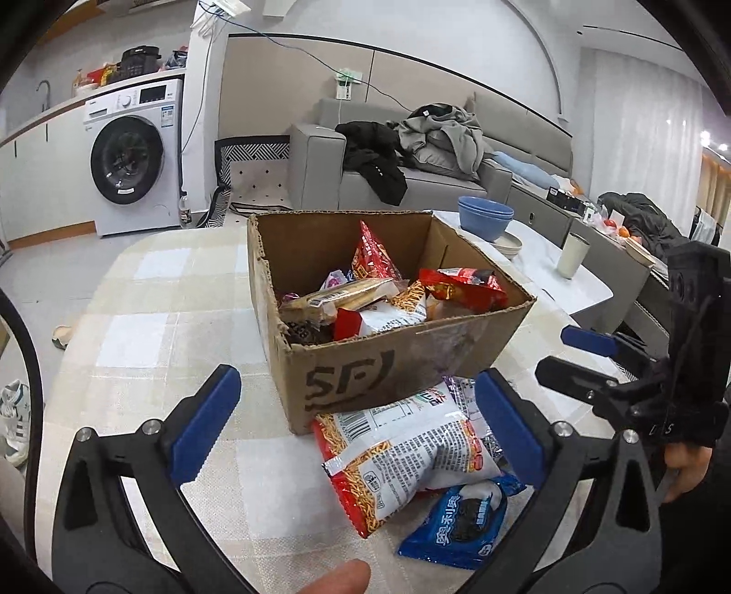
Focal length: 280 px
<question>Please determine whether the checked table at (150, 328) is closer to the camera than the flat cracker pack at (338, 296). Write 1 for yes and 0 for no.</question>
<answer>0</answer>
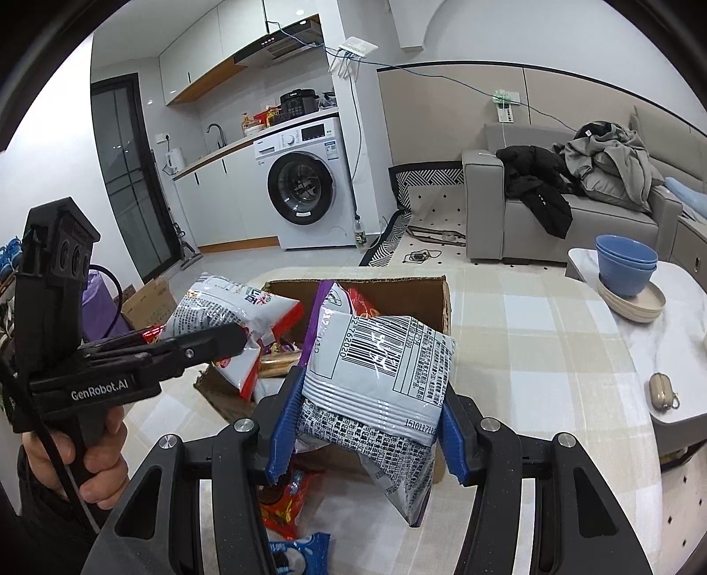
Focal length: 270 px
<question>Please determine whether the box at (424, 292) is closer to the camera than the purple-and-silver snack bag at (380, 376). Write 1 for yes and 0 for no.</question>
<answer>0</answer>
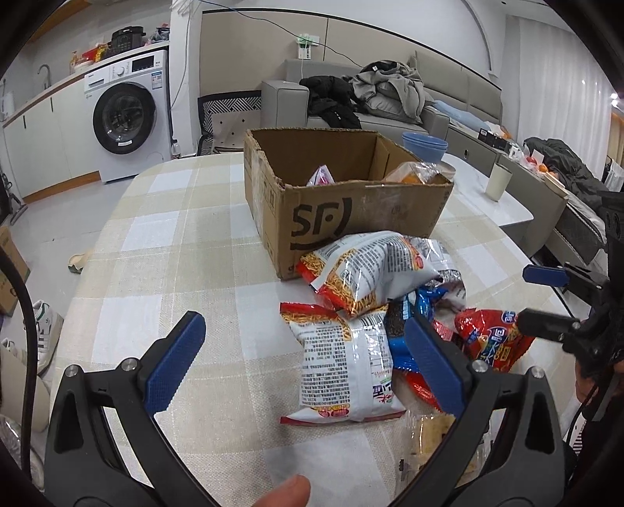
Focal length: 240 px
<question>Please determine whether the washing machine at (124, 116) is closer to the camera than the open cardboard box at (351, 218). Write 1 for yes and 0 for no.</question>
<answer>0</answer>
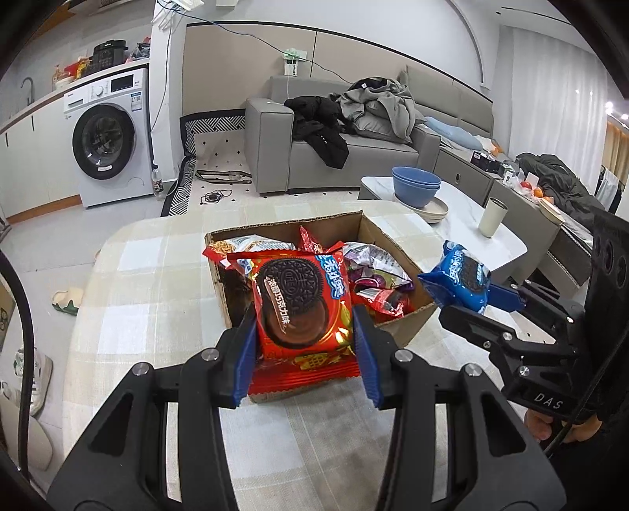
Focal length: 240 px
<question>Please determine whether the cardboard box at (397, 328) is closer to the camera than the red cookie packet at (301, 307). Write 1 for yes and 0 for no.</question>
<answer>0</answer>
